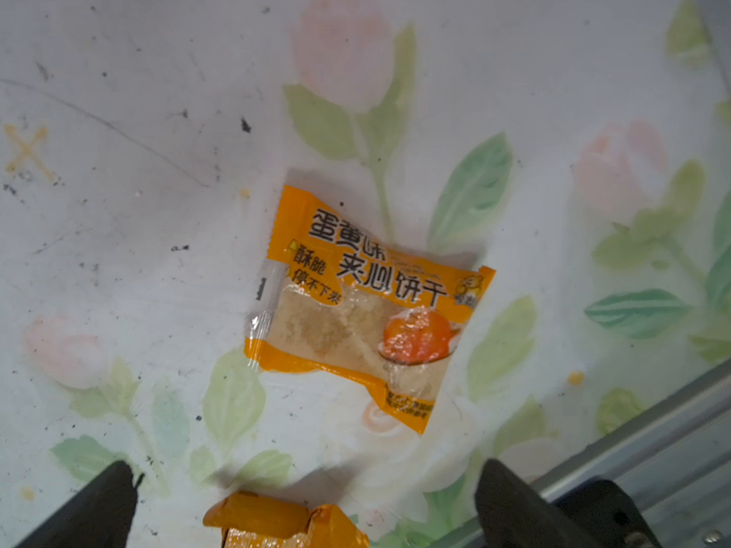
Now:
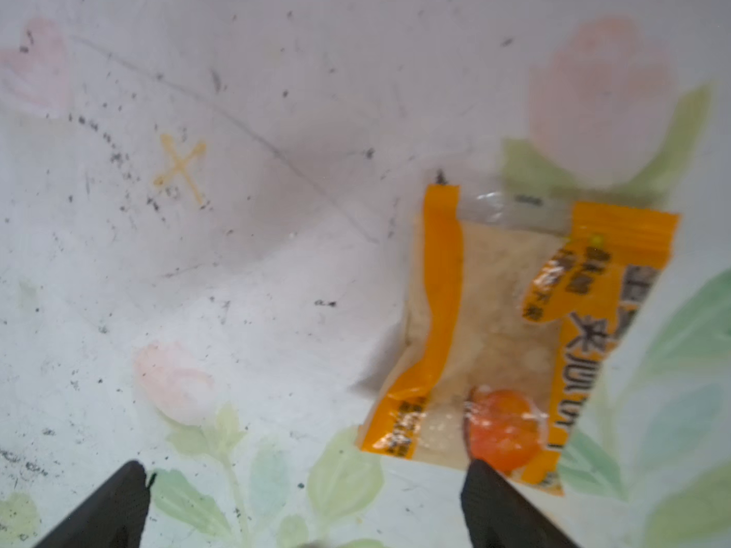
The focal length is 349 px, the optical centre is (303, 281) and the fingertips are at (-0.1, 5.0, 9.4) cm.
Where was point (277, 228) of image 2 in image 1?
[124, 190]
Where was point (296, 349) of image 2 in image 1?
[165, 295]
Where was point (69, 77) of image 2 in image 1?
out of view
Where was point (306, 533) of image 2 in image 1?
[214, 462]
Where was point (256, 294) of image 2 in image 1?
[120, 252]
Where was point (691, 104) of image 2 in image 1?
[404, 40]
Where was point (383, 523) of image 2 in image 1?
[275, 432]
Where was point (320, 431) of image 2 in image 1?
[203, 363]
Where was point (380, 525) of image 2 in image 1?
[273, 435]
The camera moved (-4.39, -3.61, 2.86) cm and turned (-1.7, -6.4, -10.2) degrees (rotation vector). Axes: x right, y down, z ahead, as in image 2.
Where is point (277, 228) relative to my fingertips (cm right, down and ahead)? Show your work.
In image 1: (124, 190)
Lens distortion: small
With the camera's turn undone = (124, 190) rotated by (1.7, 6.4, 10.2) degrees = (188, 157)
Disparity in x = 188 - 277 = -89 px
Pixels from centre = 188 - 303 = -115 px
Depth = (focal length * move right - pixels from centre * move ahead) / disparity = (349 * (-4.39) - (-115) * 2.86) / (-89) = (-1532.11 - (-328.9)) / (-89) = -1203.21 / (-89) = 13.5 cm
Right of the camera ≈ -1.0 cm
Down from the camera ≈ -1.9 cm
Offset = (right, down, depth) - fingertips = (-1.0, -1.9, 13.5) - (-0.1, 5.0, 9.4) = (-0.9, -6.9, 4.1) cm
If I closed now, would that point be between the fingertips? no
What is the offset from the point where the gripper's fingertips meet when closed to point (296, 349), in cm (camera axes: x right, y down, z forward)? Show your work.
In image 1: (165, 295)
Lens distortion: small
With the camera's turn undone = (165, 295) rotated by (1.7, 6.4, 10.2) degrees = (209, 264)
Disparity in x = 209 - 296 = -87 px
Pixels from centre = 209 - 303 = -94 px
Depth = (focal length * move right - pixels from centre * move ahead) / disparity = (349 * (-4.39) - (-94) * 2.86) / (-87) = (-1532.11 - (-268.84)) / (-87) = -1263.27 / (-87) = 14.5 cm
Right of the camera = (x - centre x) * depth / focal length = (296 - 303) * 14.5 / 349 = -0.3 cm
Down from the camera = (y - centre y) * depth / focal length = (349 - 281) * 14.5 / 349 = 2.8 cm
Offset = (right, down, depth) - fingertips = (-0.3, 2.8, 14.5) - (-0.1, 5.0, 9.4) = (-0.2, -2.2, 5.1) cm
If I closed now, would that point be between the fingertips? no
